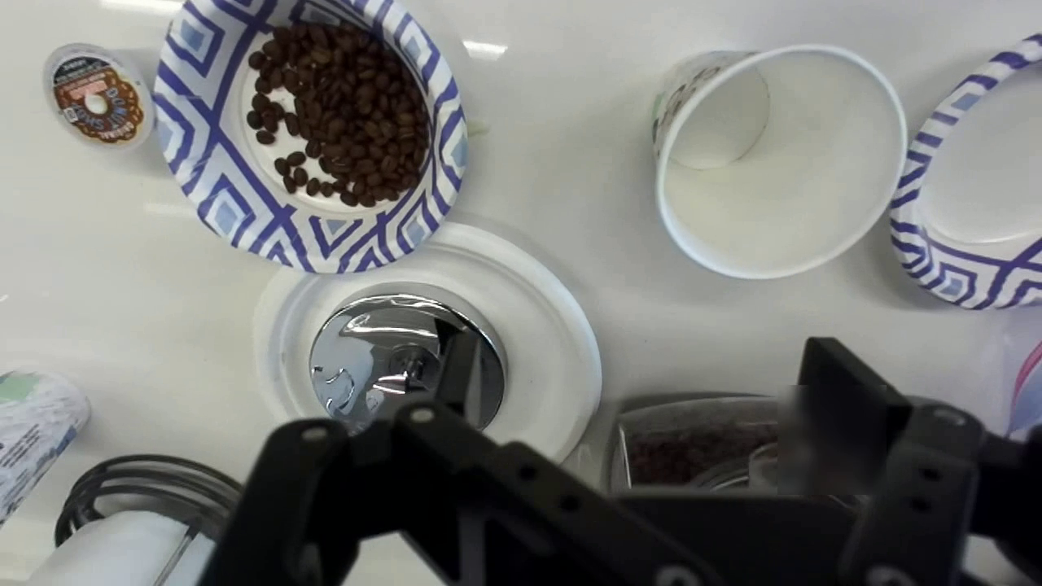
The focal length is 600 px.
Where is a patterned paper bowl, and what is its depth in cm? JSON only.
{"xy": [323, 237], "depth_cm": 33.0}
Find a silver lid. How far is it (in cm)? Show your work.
Location: (381, 340)
Endpoints: (309, 360), (501, 353)
Span in pixels = sqrt((501 - 309)^2 + (360 - 353)^2) = 192 px
Physical span: about 12.5 cm
Depth = focal length * physical span / span in pixels = 600 * 12.5 / 192 = 39.1 cm
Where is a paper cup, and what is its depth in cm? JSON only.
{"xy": [779, 135], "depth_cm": 30.4}
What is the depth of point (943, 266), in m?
0.330
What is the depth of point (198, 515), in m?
0.433
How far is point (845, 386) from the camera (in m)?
0.137
